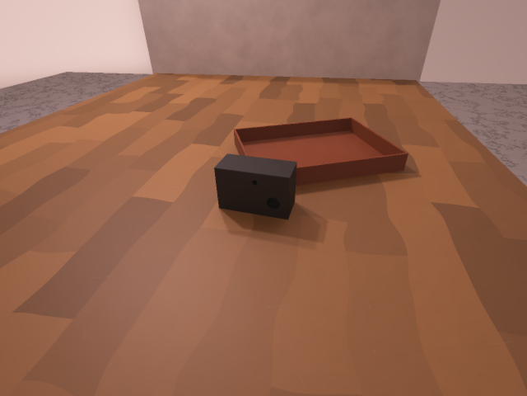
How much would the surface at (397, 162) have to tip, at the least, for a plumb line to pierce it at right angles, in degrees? 90 degrees
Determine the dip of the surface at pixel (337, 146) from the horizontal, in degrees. 0 degrees
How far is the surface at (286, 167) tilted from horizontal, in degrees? 0 degrees
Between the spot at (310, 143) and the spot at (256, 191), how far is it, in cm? 23 cm
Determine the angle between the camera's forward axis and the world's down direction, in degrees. 57 degrees
